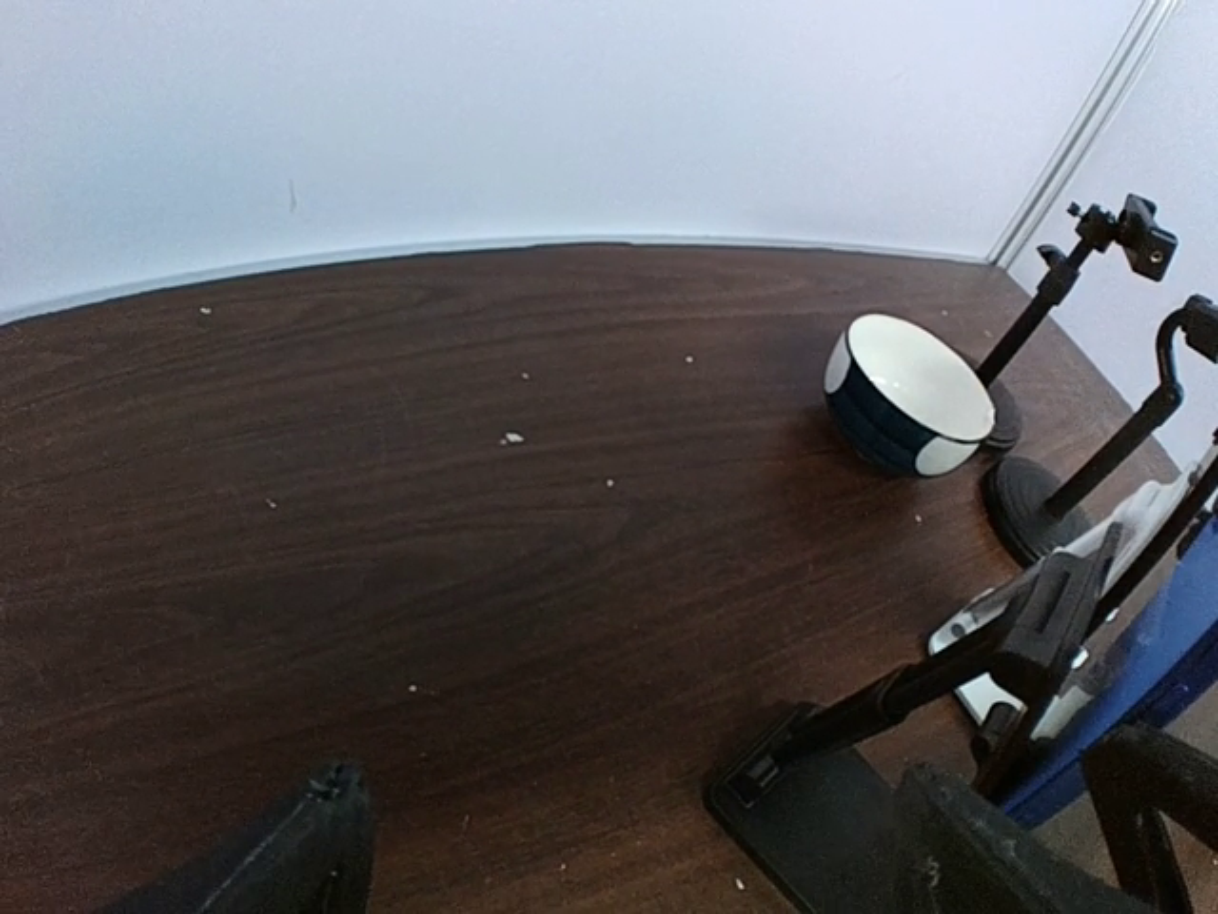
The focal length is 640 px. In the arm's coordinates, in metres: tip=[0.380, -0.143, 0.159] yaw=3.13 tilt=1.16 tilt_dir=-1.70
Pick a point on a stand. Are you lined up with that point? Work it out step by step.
Stand: pixel (1034, 509)
Spot straight below the gripper: (530, 881)
Offset right in the image: about 0.332 m
Offset up in the image: about 0.224 m
Image right, in the arm's axes = (cos(yaw), sin(yaw)) = (cos(3.13), sin(3.13)) = (-1.000, 0.012)
Image up, in the arm's axes = (-sin(yaw), cos(yaw)) = (-0.012, -1.000)
Move = offset right * image right + offset up * image up = 0.332 * (-1.000, 0.012) + 0.224 * (-0.012, -1.000) = (-0.335, -0.220) m
Goal = tip + move = (0.380, -0.143) + (-0.335, -0.220) = (0.045, -0.363) m
Distance to move = sqrt((-0.335)^2 + (-0.220)^2) = 0.401 m
Lined up (within 0.02 m)? 0.401 >= 0.02, so no
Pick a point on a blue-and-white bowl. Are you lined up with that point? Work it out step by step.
Blue-and-white bowl: pixel (878, 400)
Spot straight below the gripper: (530, 881)
Offset right in the image: about 0.165 m
Offset up in the image: about 0.237 m
Image right, in the arm's axes = (cos(yaw), sin(yaw)) = (cos(3.13), sin(3.13)) = (-1.000, 0.012)
Image up, in the arm's axes = (-sin(yaw), cos(yaw)) = (-0.012, -1.000)
Move = offset right * image right + offset up * image up = 0.165 * (-1.000, 0.012) + 0.237 * (-0.012, -1.000) = (-0.168, -0.235) m
Goal = tip + move = (0.380, -0.143) + (-0.168, -0.235) = (0.212, -0.378) m
Distance to move = sqrt((-0.168)^2 + (-0.235)^2) = 0.289 m
Lined up (within 0.02 m)? 0.289 >= 0.02, so no
